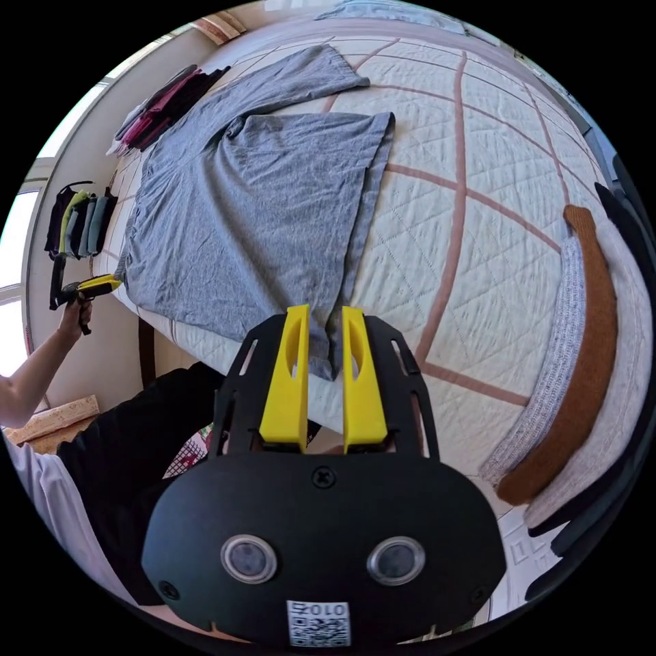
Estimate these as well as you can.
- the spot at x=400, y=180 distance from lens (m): 0.148
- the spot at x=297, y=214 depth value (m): 0.175
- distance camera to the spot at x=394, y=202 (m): 0.153
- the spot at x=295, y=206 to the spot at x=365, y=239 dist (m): 0.084
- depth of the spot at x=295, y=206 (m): 0.174
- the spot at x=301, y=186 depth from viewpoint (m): 0.170
